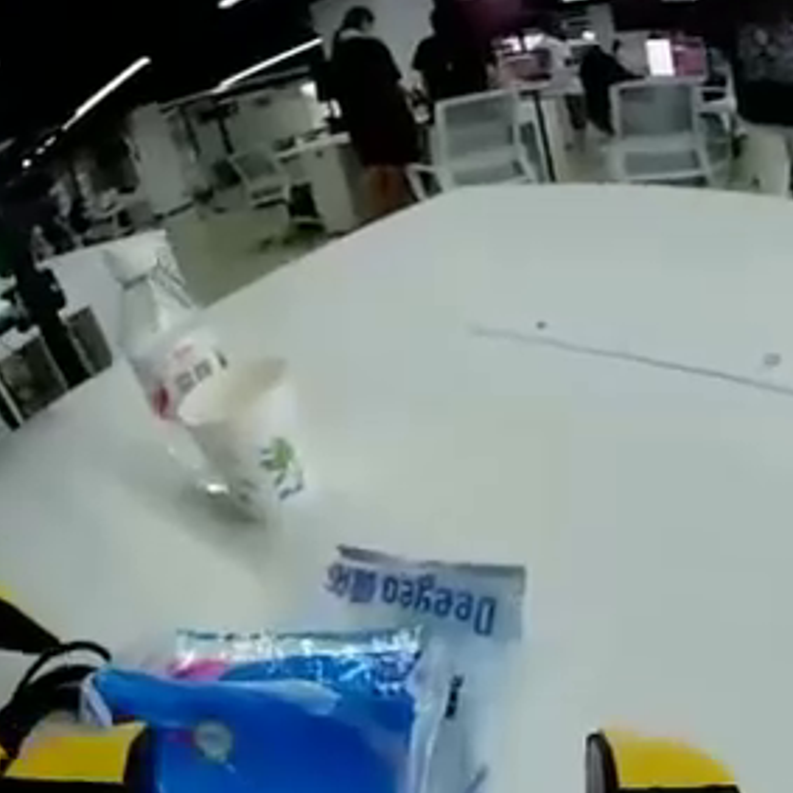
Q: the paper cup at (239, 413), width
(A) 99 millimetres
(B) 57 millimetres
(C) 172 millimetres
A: (B)
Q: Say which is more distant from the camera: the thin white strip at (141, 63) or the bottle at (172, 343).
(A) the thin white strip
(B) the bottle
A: (A)
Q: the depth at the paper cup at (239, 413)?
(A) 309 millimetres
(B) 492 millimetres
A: (A)
